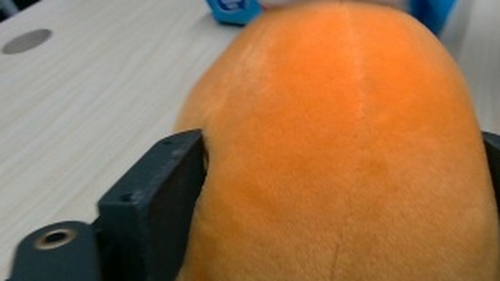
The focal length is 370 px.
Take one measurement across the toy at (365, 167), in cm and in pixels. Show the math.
Physical size: about 6.2 cm
Endpoints: (206, 167), (487, 167)
Size in pixels = 487 - 206 = 281 px
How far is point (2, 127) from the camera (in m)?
0.280
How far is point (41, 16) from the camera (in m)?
0.430
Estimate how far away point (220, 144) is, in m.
0.082
